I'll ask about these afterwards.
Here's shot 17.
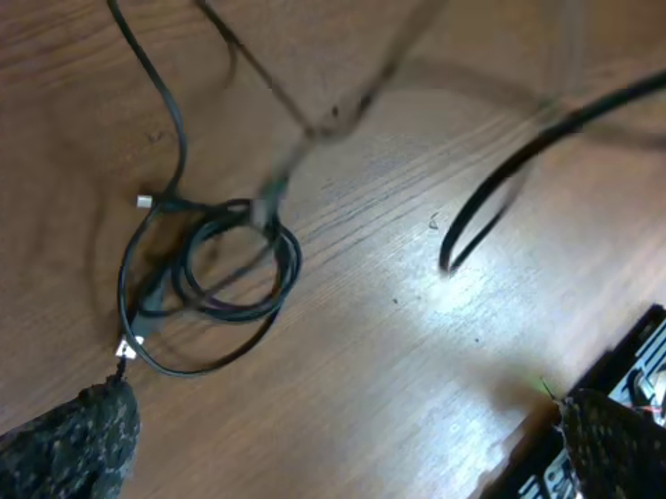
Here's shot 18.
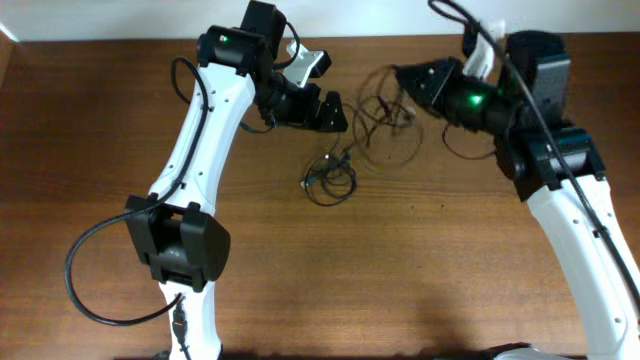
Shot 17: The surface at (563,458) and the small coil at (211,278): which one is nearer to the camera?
the small coil at (211,278)

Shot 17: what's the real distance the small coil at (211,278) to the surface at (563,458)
approx. 42.5 cm

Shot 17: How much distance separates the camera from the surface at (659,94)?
approx. 50.9 cm

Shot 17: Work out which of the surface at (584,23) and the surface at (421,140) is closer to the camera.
the surface at (421,140)

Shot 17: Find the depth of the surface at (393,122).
approx. 33.6 cm

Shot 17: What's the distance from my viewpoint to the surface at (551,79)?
approx. 41.4 cm

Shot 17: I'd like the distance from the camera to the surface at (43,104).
approx. 23.6 cm

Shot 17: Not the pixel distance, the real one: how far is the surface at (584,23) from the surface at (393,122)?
approx. 25.6 cm

